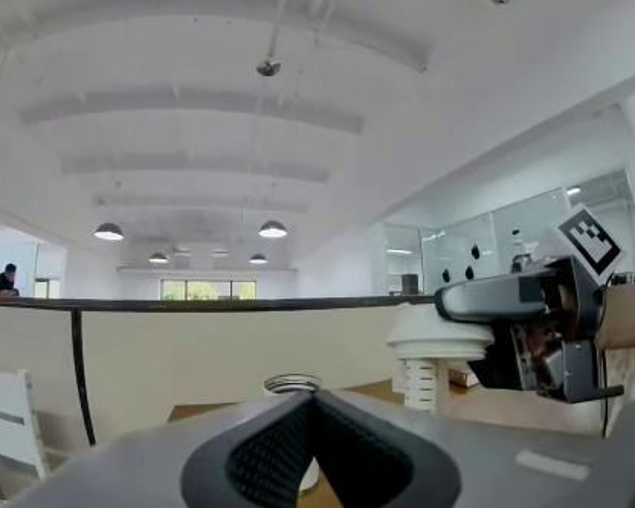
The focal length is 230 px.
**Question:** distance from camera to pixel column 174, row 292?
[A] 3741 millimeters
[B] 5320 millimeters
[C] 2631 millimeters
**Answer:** B

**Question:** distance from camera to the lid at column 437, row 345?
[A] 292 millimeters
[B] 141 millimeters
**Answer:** B

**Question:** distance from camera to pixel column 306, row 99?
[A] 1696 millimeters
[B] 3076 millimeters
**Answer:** B

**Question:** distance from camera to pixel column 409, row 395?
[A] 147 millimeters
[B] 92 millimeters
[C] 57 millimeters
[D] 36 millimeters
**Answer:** A

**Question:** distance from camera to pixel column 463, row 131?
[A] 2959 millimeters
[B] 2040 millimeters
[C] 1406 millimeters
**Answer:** B

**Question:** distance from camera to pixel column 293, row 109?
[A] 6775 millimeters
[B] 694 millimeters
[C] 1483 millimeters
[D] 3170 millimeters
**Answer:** D

